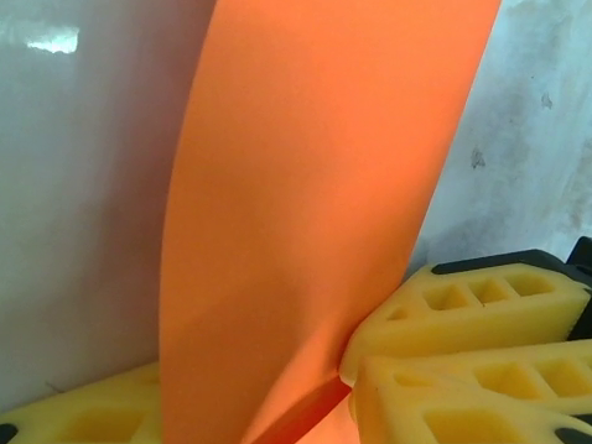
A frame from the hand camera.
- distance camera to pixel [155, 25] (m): 0.066
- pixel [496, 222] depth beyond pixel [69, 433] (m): 0.119
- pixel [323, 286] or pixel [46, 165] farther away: pixel [323, 286]
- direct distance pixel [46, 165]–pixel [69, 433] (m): 0.037
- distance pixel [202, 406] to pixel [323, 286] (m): 0.032
